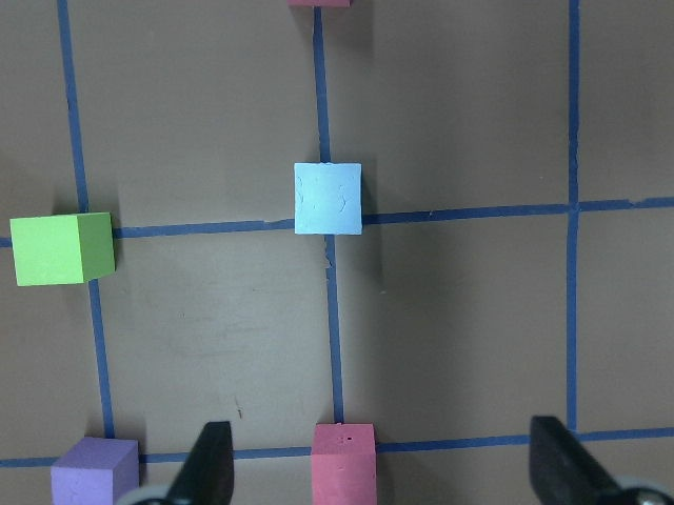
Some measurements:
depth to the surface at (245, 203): 48.0 centimeters
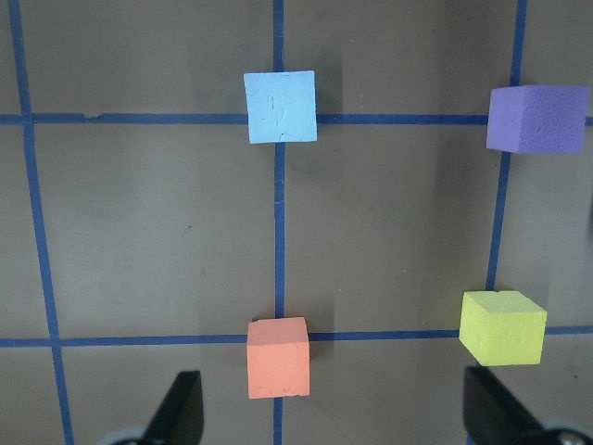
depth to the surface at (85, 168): 43.0 centimeters
